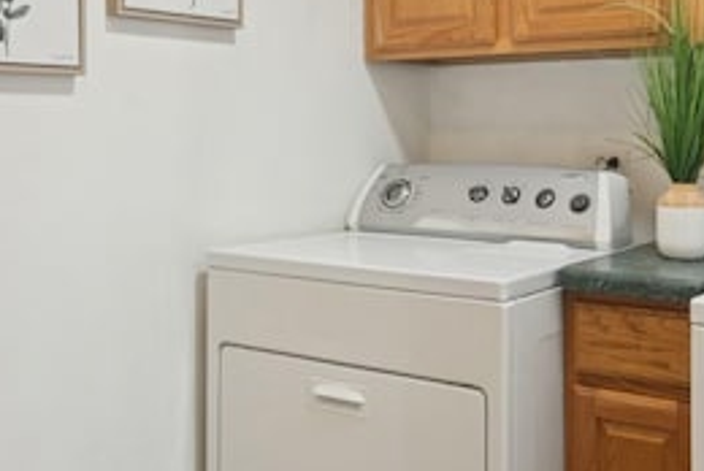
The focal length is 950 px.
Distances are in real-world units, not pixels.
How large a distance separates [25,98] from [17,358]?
48 centimetres

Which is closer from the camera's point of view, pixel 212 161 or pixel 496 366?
pixel 496 366

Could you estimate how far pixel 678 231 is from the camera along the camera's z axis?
1.94 metres

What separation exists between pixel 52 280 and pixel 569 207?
1.11 metres

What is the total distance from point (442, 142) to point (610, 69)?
567 mm

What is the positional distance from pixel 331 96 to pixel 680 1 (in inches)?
35.9

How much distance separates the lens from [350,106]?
99.0 inches

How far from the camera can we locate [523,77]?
257 cm

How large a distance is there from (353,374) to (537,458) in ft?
1.26

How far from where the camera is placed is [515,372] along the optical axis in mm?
1710

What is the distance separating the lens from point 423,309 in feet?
5.85

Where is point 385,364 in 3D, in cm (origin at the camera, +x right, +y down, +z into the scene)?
(7, 24, 184)

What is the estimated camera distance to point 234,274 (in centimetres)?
207

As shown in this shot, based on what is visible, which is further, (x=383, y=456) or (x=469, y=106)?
(x=469, y=106)

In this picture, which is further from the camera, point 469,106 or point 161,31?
point 469,106

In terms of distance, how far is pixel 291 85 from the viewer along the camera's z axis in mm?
2328

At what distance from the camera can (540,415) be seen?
1.78 m

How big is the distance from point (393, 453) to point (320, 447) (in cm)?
18

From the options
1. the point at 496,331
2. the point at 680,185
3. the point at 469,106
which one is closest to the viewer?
the point at 496,331

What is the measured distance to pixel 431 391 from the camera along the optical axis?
178cm

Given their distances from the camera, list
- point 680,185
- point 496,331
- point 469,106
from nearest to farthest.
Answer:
point 496,331, point 680,185, point 469,106

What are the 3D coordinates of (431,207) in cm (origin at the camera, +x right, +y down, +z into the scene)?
(20, -7, 238)

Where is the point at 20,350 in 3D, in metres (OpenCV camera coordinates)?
(-0.61, 0.21, 1.84)
